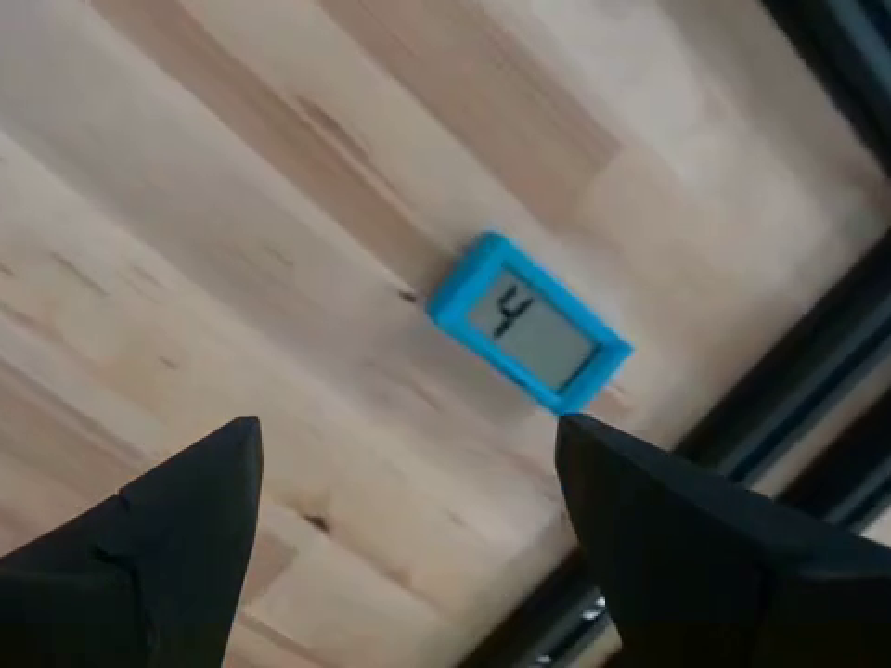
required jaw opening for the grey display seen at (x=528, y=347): 2.0 centimeters
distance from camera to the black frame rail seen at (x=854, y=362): 20.9 centimeters
